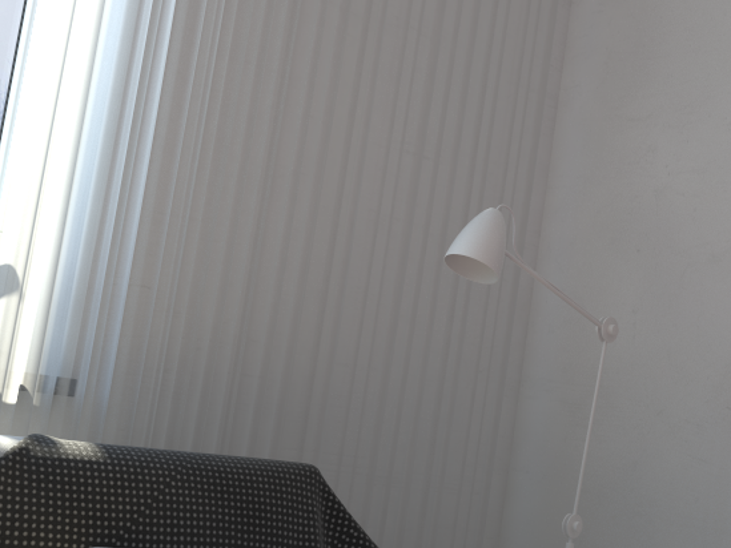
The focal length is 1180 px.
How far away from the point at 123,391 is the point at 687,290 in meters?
1.27

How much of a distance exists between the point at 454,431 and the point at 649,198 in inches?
28.2

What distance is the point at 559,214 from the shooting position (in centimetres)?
295

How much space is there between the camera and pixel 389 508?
2570 mm

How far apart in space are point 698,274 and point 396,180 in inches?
28.2

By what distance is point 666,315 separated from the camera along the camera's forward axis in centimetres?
265

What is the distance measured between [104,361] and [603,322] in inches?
38.4

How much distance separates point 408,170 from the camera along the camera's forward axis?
257 centimetres

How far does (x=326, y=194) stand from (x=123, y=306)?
1.70 ft

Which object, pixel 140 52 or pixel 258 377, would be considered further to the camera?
pixel 258 377

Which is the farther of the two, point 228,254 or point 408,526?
point 408,526

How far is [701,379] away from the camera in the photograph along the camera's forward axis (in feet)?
8.38

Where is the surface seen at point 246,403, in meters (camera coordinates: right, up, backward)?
(-0.23, -0.25, -2.31)

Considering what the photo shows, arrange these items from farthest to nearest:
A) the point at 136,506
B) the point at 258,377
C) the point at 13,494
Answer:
1. the point at 258,377
2. the point at 136,506
3. the point at 13,494

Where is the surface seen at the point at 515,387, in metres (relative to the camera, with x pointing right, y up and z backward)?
(0.38, -0.28, -2.93)

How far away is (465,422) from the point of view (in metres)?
2.69

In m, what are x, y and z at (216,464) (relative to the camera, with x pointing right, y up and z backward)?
(-0.24, -0.31, -1.96)

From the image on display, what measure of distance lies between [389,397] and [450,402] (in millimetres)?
171

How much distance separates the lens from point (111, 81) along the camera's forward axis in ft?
6.98

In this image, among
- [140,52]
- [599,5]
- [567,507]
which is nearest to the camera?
[140,52]

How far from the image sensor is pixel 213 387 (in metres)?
2.27

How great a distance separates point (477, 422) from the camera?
2.72m

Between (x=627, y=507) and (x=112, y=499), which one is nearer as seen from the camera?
(x=112, y=499)
